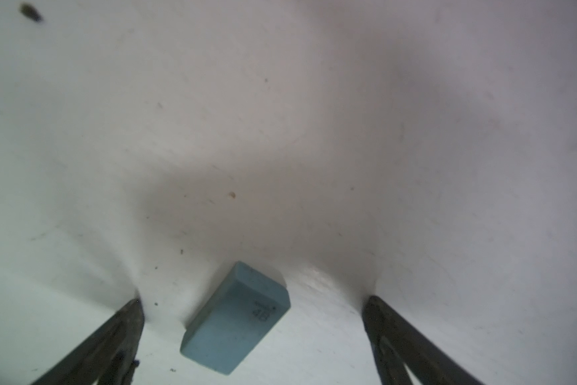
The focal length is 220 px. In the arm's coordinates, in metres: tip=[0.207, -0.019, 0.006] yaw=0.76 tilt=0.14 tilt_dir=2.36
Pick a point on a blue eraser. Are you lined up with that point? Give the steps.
Blue eraser: at (237, 317)
Where the gripper would land: (256, 309)
Gap right in the picture ≈ -0.007 m
Gap up in the picture ≈ 0.007 m, ignoring height (the point only appears below the landing spot because of the viewpoint)
Picture right, in the arm's axes = (cos(yaw), sin(yaw)) = (cos(0.76), sin(0.76)) = (0.725, 0.689)
Picture up, in the arm's axes = (-sin(yaw), cos(yaw)) = (-0.689, 0.725)
Move = gap right × picture right + gap up × picture up = -0.007 × (0.725, 0.689) + 0.007 × (-0.689, 0.725) = (-0.010, 0.000) m
Target = tip + move = (0.207, -0.019) + (-0.010, 0.000) = (0.197, -0.019) m
Distance to move = √((-0.010)² + 0.000²) = 0.010 m
Lined up (within 0.02 m)? 0.010 < 0.02, so yes
